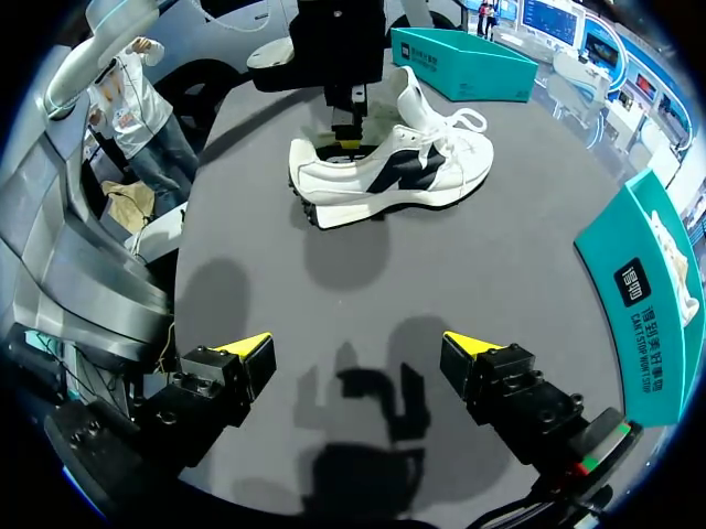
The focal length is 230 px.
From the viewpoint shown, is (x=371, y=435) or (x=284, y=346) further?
(x=284, y=346)

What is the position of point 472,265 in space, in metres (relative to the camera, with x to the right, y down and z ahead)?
(0.136, 0.013, 0.255)

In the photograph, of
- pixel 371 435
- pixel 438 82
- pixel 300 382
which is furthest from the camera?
pixel 438 82

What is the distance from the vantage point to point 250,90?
63.3 cm

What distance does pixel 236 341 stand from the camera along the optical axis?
0.242 metres

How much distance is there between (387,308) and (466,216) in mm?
161

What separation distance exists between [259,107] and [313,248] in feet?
1.724

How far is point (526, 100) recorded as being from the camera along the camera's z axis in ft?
1.423

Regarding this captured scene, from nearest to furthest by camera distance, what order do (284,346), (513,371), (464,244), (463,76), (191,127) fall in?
1. (513,371)
2. (284,346)
3. (464,244)
4. (463,76)
5. (191,127)

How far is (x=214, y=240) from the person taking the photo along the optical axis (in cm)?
31.8

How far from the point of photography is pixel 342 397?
0.672 feet

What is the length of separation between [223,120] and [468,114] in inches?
26.27

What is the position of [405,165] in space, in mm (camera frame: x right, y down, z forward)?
(52, -96, 239)

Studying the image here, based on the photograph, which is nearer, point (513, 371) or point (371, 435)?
point (513, 371)

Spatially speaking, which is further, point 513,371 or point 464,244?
point 464,244

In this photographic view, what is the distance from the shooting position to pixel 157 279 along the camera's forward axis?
541mm

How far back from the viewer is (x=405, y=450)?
0.169 meters

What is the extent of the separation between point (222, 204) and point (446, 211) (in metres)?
0.360

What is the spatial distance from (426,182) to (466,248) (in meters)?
0.094

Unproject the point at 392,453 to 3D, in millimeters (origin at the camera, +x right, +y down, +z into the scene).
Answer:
(34, 201, 169)

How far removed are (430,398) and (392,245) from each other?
0.180 meters

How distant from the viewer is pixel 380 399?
0.658 feet

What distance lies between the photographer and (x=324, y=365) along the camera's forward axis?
0.223 metres
